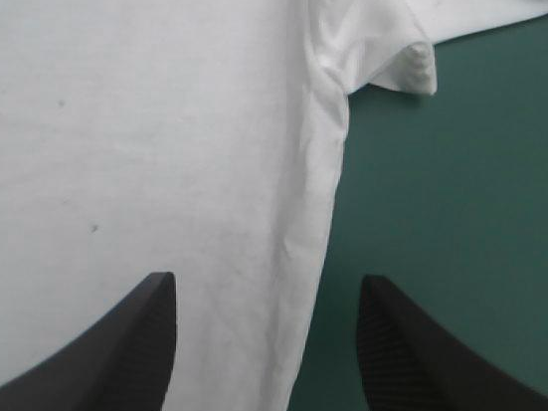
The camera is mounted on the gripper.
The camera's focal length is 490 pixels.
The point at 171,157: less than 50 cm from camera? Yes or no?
yes
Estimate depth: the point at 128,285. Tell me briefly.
I'd estimate 20.9 cm.
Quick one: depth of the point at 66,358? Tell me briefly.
About 8.1 cm.
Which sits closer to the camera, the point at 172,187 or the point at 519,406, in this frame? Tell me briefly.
The nearer one is the point at 519,406.
